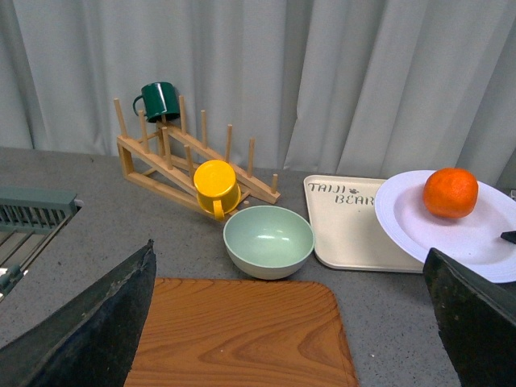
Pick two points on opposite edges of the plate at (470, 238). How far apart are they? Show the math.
Actual span ≈ 19.4 cm
Edges: (376, 201), (499, 235)
Span in pixels = √((499 − 376)² + (235 − 201)²) = 128 px
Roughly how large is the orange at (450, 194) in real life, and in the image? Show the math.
Actual span ≈ 8.0 cm
Edges: (450, 168), (450, 218)
Span in pixels = 218 − 168 = 50 px
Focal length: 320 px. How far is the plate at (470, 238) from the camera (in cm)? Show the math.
Depth = focal length × actual span ÷ span in pixels = 320 × 19.4 ÷ 128 = 48.5 cm
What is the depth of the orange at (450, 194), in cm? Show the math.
Depth = focal length × actual span ÷ span in pixels = 320 × 8.0 ÷ 50 = 51.2 cm
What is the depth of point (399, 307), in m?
0.446
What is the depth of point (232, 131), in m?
0.717
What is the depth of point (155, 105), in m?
0.663
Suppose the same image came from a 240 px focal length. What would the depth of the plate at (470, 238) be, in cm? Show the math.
Depth = focal length × actual span ÷ span in pixels = 240 × 19.4 ÷ 128 = 36.4 cm
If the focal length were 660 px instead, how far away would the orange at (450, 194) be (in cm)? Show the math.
Depth = focal length × actual span ÷ span in pixels = 660 × 8.0 ÷ 50 = 105.6 cm
